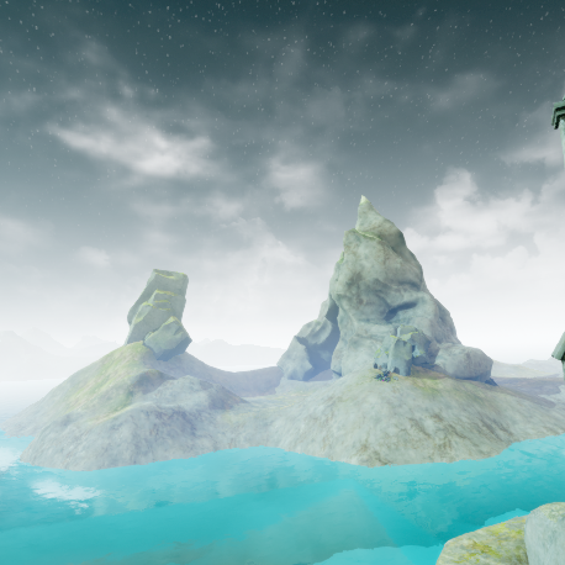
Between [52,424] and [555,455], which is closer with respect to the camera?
[555,455]

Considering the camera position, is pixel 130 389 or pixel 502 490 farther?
pixel 130 389

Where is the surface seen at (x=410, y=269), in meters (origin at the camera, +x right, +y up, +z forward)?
(18.50, 1.77, 55.82)

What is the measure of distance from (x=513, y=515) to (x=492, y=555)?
21.2ft

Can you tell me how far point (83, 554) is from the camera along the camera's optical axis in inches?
1128

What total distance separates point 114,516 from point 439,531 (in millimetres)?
24027

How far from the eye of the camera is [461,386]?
41248 millimetres

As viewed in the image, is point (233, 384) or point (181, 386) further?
point (233, 384)

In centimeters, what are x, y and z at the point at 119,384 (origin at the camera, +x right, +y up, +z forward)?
(-1951, -1237, 4839)

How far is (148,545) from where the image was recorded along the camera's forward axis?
28463 millimetres

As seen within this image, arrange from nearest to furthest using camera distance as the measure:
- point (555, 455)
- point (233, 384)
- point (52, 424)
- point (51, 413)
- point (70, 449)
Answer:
1. point (555, 455)
2. point (70, 449)
3. point (52, 424)
4. point (51, 413)
5. point (233, 384)

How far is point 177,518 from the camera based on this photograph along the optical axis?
1197 inches

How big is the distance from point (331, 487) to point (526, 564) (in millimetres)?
17144

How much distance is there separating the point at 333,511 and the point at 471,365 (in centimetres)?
2511

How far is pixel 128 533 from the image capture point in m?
29.4

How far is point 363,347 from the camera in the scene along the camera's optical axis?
161 feet

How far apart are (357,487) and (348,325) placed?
28230mm

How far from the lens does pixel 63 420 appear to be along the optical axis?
43.5 meters

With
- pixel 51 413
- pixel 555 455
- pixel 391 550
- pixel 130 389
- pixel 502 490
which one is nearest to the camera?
pixel 391 550

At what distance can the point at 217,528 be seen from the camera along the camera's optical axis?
96.9ft

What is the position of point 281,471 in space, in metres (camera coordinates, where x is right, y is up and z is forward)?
(0.05, -17.75, 36.32)

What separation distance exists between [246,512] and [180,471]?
885 centimetres

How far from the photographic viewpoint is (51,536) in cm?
2984
